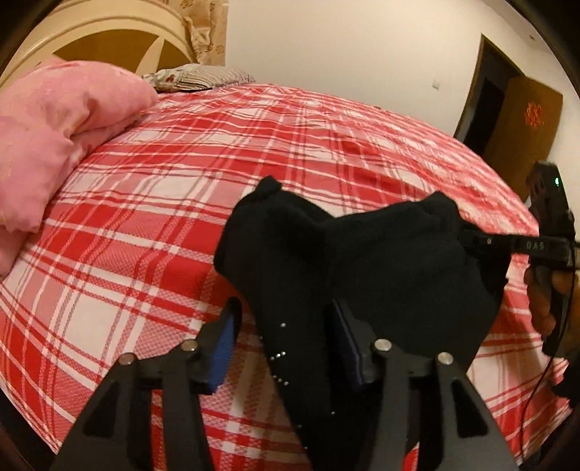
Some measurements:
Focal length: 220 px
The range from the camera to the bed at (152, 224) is 17.1 cm.
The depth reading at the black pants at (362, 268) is 12.4 cm.
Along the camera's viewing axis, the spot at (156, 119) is 38.9 cm out.
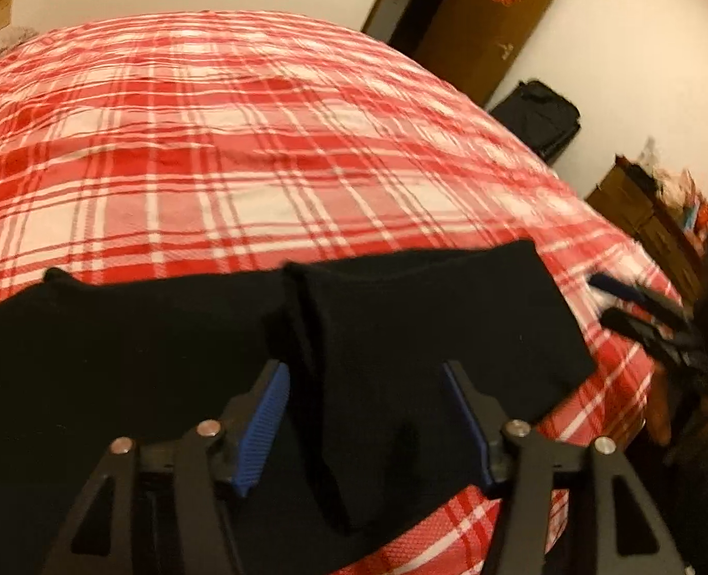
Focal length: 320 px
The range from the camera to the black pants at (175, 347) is 12.1 cm.
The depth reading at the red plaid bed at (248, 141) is 26.4 cm.
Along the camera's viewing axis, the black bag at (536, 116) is 173.6 cm out.
